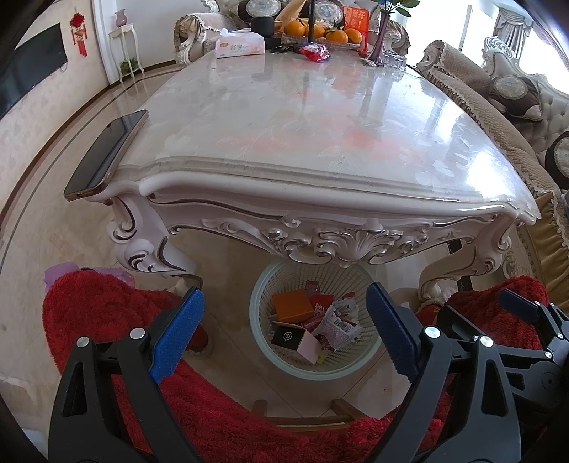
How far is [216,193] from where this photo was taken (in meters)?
0.20

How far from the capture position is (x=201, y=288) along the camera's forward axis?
601 mm

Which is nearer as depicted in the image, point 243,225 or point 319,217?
point 319,217

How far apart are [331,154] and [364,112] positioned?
0.417 ft

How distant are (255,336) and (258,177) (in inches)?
10.31

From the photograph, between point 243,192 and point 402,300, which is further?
point 402,300

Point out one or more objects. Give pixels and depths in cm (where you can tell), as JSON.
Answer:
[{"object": "red snack wrapper", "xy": [315, 52], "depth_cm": 40.7}, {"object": "pale green mesh waste basket", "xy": [261, 342]}, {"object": "ornate white marble-top table", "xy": [302, 118], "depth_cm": 23.0}, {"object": "tissue box", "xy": [240, 45], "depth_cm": 42.9}, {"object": "phone", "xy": [106, 152], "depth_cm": 18.1}, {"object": "vase", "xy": [378, 38]}]

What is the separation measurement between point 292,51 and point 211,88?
40.4cm

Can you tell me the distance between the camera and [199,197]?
8.56 inches

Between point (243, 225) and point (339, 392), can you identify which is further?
point (339, 392)

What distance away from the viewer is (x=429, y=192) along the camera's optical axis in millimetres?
176

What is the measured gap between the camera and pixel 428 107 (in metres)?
0.32

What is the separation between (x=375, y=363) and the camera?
0.49 m

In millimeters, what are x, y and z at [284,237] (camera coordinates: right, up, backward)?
(1, -7, -297)

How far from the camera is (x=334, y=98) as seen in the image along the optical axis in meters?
0.28

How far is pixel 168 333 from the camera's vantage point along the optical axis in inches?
2.74

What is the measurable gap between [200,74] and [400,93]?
420 mm

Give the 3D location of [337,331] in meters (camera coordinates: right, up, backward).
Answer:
(0.095, -0.176, -0.350)
